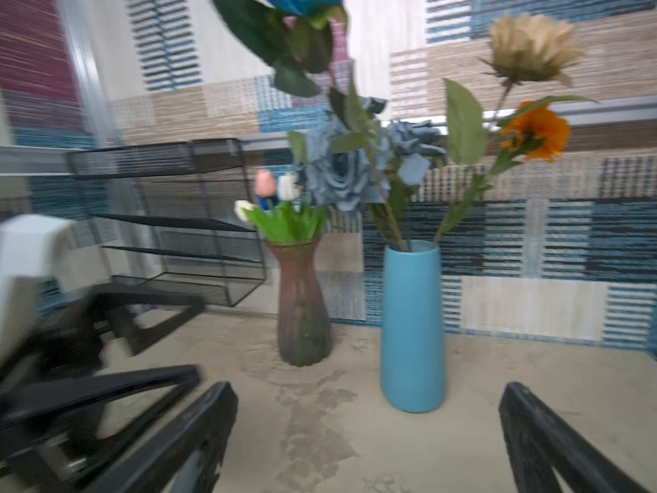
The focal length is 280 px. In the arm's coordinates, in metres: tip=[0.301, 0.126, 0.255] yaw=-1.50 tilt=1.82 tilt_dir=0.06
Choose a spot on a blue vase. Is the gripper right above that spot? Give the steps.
Blue vase: at (412, 331)
Where the gripper would land: below the image
Gap right in the image ≈ 0.053 m
Gap up in the image ≈ 0.246 m
Image right, in the arm's axes = (cos(yaw), sin(yaw)) = (cos(-1.50), sin(-1.50)) = (0.071, -0.997)
Image up, in the arm's axes = (-sin(yaw), cos(yaw)) = (0.997, 0.071)
Move = gap right × image right + gap up × image up = 0.053 × (0.071, -0.997) + 0.246 × (0.997, 0.071) = (0.249, -0.035) m
New position = tip + move = (0.301, 0.126) + (0.249, -0.035) = (0.550, 0.091) m
Length of the move = √(0.249² + (-0.035)²) = 0.251 m
Lined up (within 0.02 m)? 0.251 ≥ 0.02, so no
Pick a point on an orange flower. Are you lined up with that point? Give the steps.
Orange flower: at (538, 124)
Where the gripper would land: below the image
Gap right in the image ≈ 0.202 m
Gap up in the image ≈ 0.253 m
Image right, in the arm's axes = (cos(yaw), sin(yaw)) = (cos(-1.50), sin(-1.50)) = (0.071, -0.997)
Image up, in the arm's axes = (-sin(yaw), cos(yaw)) = (0.997, 0.071)
Move = gap right × image right + gap up × image up = 0.202 × (0.071, -0.997) + 0.253 × (0.997, 0.071) = (0.267, -0.183) m
New position = tip + move = (0.301, 0.126) + (0.267, -0.183) = (0.568, -0.057) m
Length of the move = √(0.267² + (-0.183)²) = 0.324 m
Lined up (within 0.02 m)? 0.324 ≥ 0.02, so no
